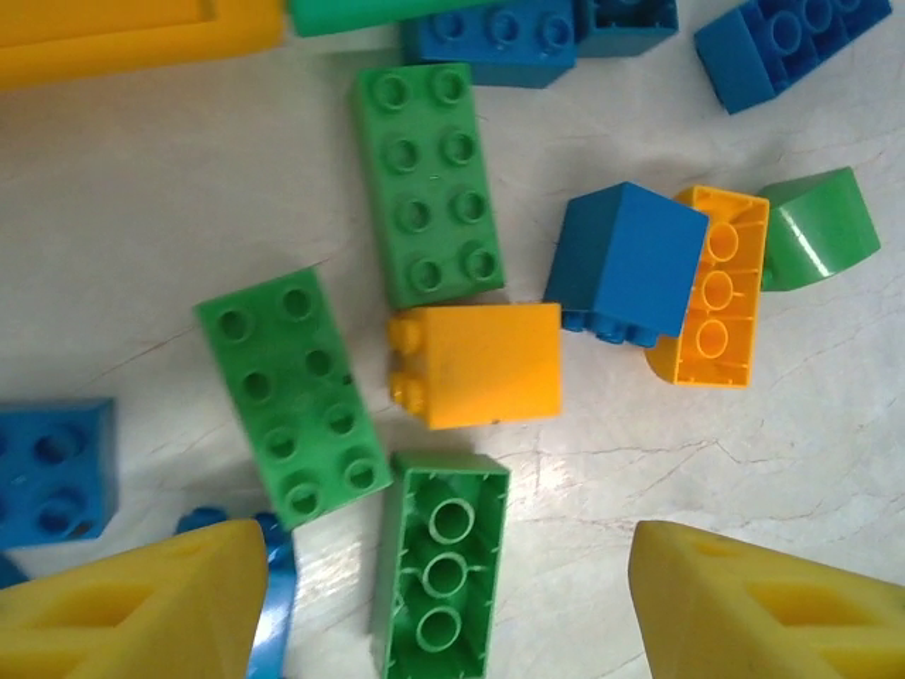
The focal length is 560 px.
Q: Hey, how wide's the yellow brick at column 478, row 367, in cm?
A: 3.1
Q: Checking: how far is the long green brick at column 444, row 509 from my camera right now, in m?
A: 0.165
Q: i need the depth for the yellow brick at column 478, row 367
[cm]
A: 14.6
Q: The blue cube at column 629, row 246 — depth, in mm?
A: 159
